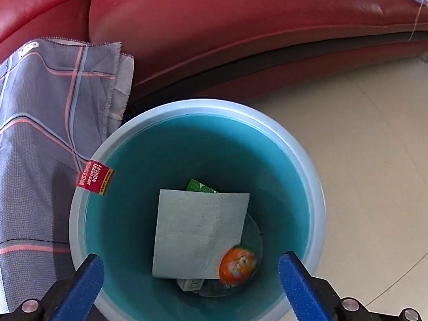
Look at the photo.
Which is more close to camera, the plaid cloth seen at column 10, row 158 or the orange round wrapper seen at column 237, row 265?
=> plaid cloth
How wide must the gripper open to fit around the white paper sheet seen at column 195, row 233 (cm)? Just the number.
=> 11.8
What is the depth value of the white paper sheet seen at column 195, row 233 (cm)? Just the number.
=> 33.0
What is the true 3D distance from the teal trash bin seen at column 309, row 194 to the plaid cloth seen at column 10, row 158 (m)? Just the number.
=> 0.284
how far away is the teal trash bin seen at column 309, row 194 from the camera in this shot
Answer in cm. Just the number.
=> 18.5
